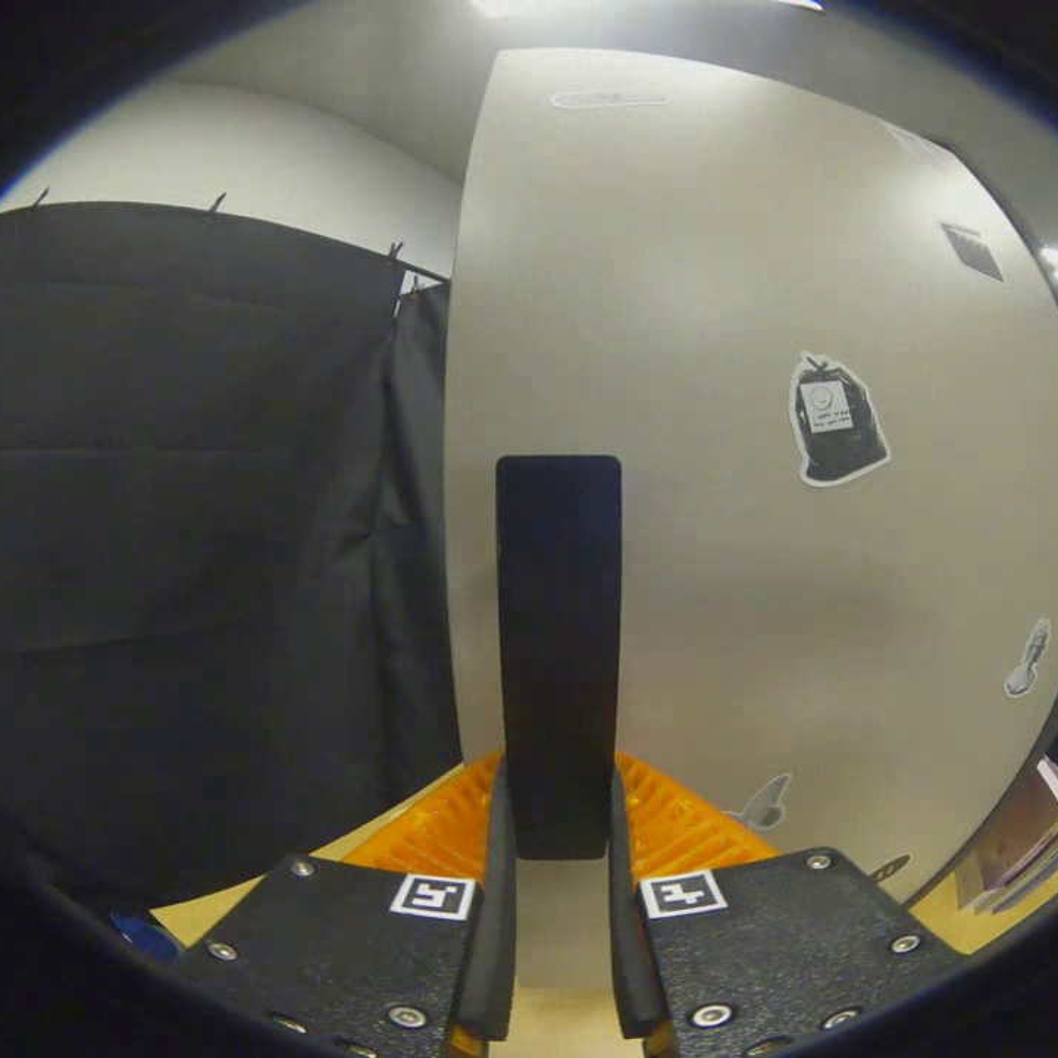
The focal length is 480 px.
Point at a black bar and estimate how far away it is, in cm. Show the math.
Location: (559, 490)
Endpoints: (501, 657), (617, 657)
Apparent size = 617 - 501 = 116 px
Real size ≈ 2.9 cm
Depth = focal length · real size / apparent size = 480 · 2.9 / 116 = 12.0 cm
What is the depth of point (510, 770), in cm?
12.1
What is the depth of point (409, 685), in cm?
102.3
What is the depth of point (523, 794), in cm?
12.1
